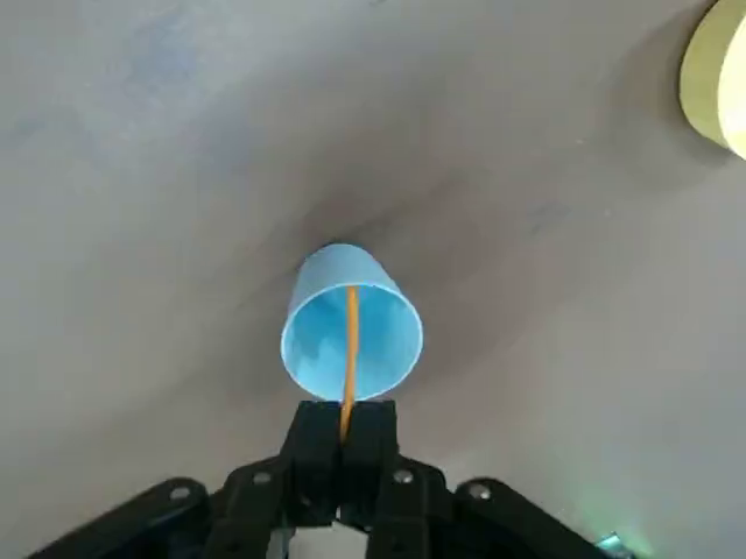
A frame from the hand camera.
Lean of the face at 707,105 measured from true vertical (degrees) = 13
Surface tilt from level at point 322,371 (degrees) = 84
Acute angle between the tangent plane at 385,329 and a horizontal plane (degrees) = 82
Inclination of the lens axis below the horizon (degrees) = 63
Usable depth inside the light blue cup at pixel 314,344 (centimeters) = 7.8
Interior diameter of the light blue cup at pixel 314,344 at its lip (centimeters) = 7.1
